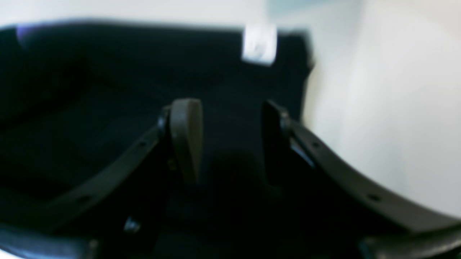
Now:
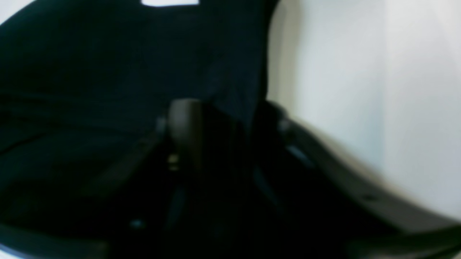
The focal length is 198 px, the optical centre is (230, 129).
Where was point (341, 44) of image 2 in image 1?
[328, 75]
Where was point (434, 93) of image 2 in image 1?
[370, 114]
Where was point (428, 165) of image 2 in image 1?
[361, 149]
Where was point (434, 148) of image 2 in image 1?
[366, 142]
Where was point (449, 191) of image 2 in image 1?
[370, 165]
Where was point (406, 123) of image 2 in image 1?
[354, 125]
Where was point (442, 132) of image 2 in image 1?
[371, 135]
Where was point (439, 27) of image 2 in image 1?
[379, 81]
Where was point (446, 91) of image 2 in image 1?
[376, 114]
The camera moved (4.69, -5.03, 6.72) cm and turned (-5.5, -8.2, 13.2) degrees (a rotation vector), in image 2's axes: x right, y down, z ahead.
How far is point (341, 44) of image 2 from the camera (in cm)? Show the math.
Match in image 1: (328, 75)
Lens distortion: small
Corrected for the turn = (328, 75) rotated by (5.5, 8.2, -13.2) degrees = (351, 21)
Shift in y = 21 − 44 = -23 px
Pixels from centre = 21 − 129 = -108 px
Depth = (focal length × move down − pixels from centre × move ahead) / shift = (198 × (-5.03) − (-108) × 6.72) / (-23) = (-995.94 − (-725.76)) / (-23) = -270.18 / (-23) = 11.7 cm
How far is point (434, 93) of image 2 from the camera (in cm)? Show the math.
Match in image 1: (370, 114)
Lens distortion: small
Corrected for the turn = (370, 114) rotated by (5.5, 8.2, -13.2) degrees = (410, 52)
Shift in y = 52 − 93 = -41 px
Pixels from centre = 52 − 129 = -77 px
Depth = (focal length × move down − pixels from centre × move ahead) / shift = (198 × (-5.03) − (-77) × 6.72) / (-41) = (-995.94 − (-517.44)) / (-41) = -478.5 / (-41) = 11.7 cm
